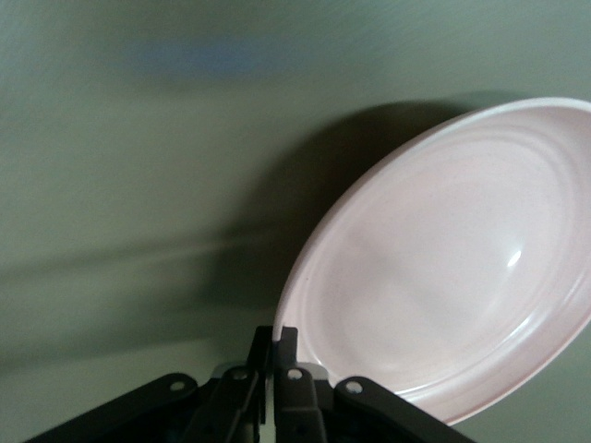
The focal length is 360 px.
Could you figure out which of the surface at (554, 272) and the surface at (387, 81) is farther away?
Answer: My answer is the surface at (554, 272).
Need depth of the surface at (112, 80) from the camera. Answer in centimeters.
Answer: 11.8 cm, roughly.
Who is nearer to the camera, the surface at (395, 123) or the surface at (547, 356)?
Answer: The surface at (395, 123) is in front.
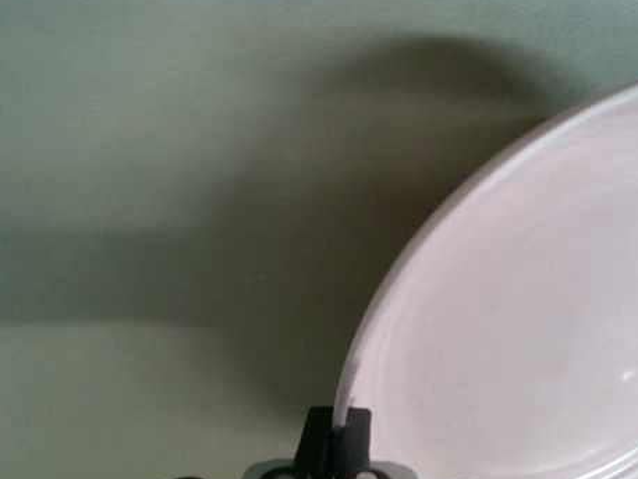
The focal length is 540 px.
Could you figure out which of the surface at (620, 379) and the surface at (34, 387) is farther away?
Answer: My answer is the surface at (34, 387).
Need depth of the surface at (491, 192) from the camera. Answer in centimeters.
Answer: 14.7 cm, roughly.
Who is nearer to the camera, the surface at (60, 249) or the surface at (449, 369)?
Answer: The surface at (449, 369) is in front.
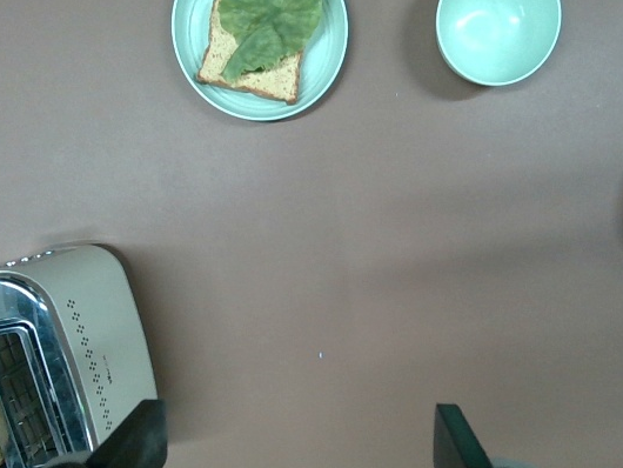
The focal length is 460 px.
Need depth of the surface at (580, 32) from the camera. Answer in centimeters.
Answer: 53.8 cm, roughly.
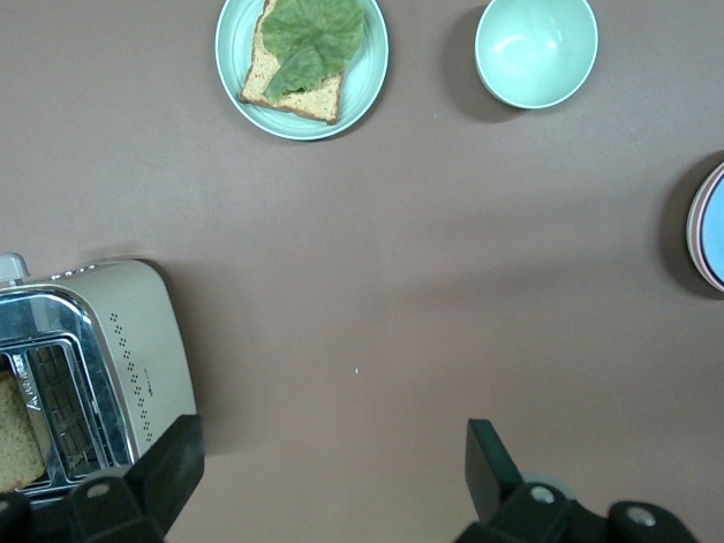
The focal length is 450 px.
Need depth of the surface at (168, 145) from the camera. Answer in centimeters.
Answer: 55.2 cm, roughly.
